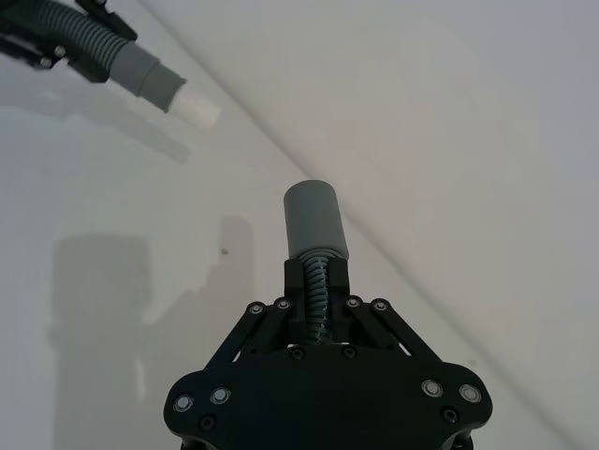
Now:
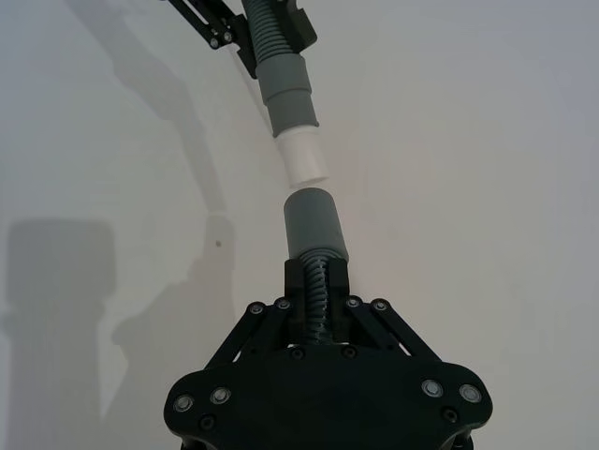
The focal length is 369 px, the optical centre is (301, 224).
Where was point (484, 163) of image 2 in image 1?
[471, 58]
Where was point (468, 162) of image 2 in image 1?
[453, 65]
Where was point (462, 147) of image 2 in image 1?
[441, 50]
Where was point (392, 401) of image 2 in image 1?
on the gripper
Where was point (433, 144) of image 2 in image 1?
[408, 60]
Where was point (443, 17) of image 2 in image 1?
out of view
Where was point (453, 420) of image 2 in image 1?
on the gripper
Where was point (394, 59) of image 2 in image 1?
out of view
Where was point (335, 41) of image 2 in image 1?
out of view
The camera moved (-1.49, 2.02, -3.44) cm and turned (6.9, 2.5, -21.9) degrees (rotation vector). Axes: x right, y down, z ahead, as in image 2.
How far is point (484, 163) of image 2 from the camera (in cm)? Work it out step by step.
Match in image 1: (471, 58)
Lens distortion: small
Corrected for the turn = (471, 58) rotated by (-6.9, -2.5, 21.9) degrees = (485, 178)
Disparity in y = 178 - 163 = 15 px
Pixels from centre = 178 - 224 = -46 px
Depth = (focal length * move down - pixels from centre * move ahead) / disparity = (369 * 2.02 - (-46) * (-3.44)) / 15 = (745.38 - 158.24) / 15 = 587.14 / 15 = 39.1 cm
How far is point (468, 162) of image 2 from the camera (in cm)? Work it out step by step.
Match in image 1: (453, 65)
Lens distortion: small
Corrected for the turn = (453, 65) rotated by (-6.9, -2.5, 21.9) degrees = (468, 177)
Disparity in y = 177 - 162 = 15 px
Pixels from centre = 177 - 224 = -47 px
Depth = (focal length * move down - pixels from centre * move ahead) / disparity = (369 * 2.02 - (-47) * (-3.44)) / 15 = (745.38 - 161.68) / 15 = 583.7 / 15 = 38.9 cm
